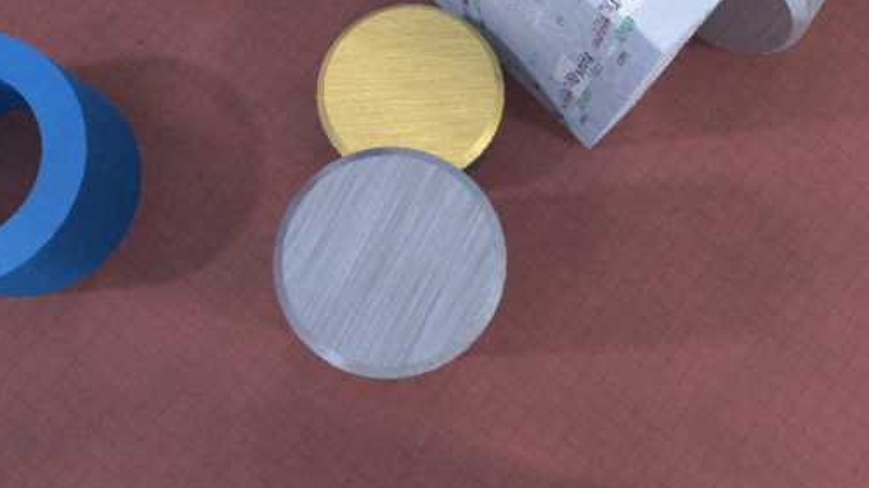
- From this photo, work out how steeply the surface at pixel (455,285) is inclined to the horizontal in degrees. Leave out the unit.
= 0
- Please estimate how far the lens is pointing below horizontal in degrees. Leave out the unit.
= 82
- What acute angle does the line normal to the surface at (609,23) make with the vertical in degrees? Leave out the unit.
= 90
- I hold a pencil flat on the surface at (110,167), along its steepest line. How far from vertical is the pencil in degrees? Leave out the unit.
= 0
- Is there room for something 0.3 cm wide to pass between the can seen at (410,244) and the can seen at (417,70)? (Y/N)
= Y
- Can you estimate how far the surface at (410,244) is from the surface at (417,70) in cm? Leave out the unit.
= 11.6
